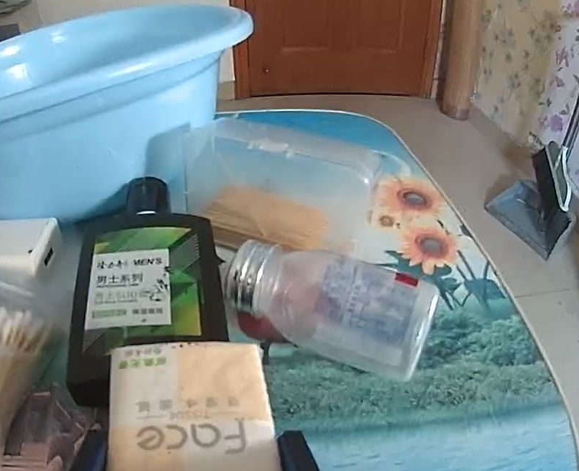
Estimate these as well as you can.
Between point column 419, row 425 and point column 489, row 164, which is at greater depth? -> point column 489, row 164
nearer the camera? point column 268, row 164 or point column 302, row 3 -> point column 268, row 164
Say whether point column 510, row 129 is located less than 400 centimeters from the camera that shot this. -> yes
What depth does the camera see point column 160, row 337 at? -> 15.0 centimeters
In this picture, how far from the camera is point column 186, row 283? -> 17.4 centimeters
